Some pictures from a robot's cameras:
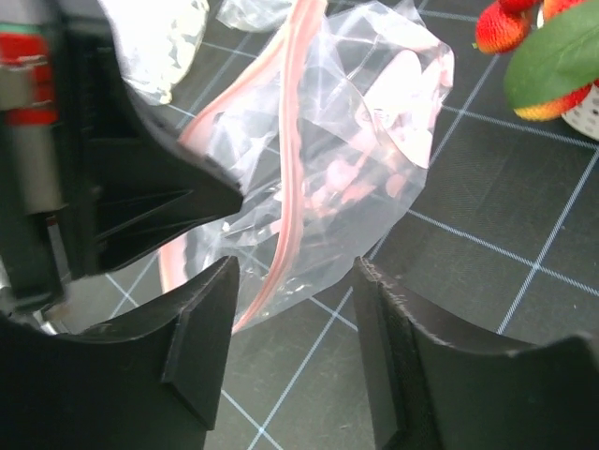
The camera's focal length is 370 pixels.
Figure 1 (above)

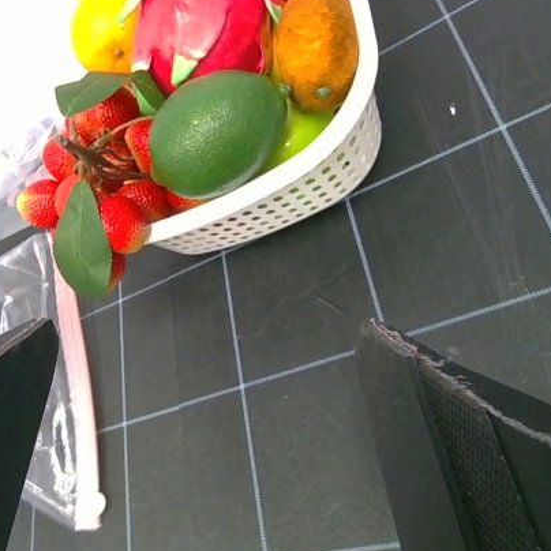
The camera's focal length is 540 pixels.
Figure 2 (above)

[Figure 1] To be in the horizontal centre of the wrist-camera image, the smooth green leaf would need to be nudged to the left.
